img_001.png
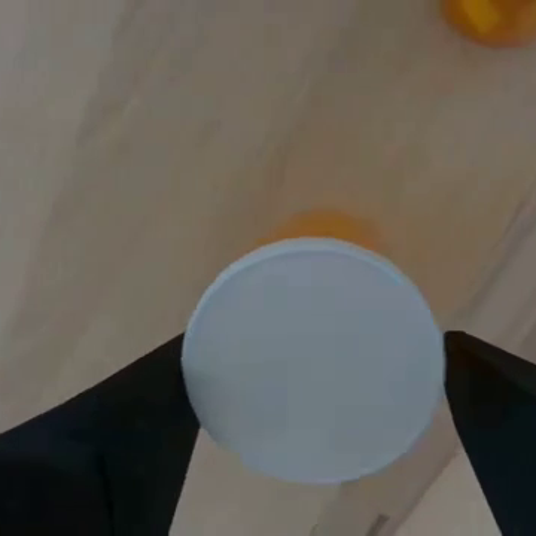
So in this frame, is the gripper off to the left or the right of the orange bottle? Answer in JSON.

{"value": "left"}

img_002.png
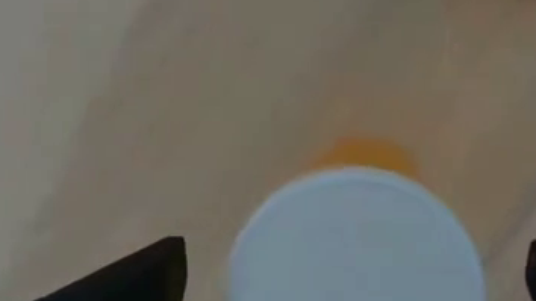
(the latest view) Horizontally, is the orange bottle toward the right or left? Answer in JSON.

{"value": "right"}

